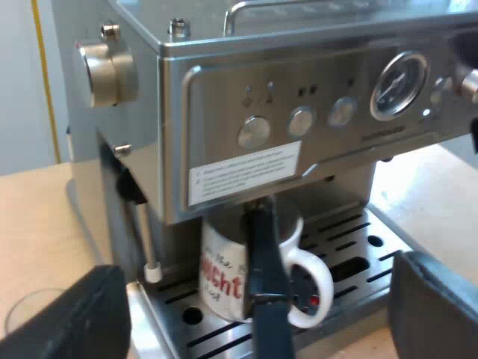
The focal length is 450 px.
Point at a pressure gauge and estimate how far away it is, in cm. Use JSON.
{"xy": [400, 84], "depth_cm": 27.8}
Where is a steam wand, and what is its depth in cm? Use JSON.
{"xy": [146, 232], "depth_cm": 36.2}
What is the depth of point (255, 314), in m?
0.242
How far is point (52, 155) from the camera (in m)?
1.141
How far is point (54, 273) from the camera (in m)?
0.482
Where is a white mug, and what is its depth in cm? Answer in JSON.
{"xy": [224, 273], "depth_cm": 36.1}
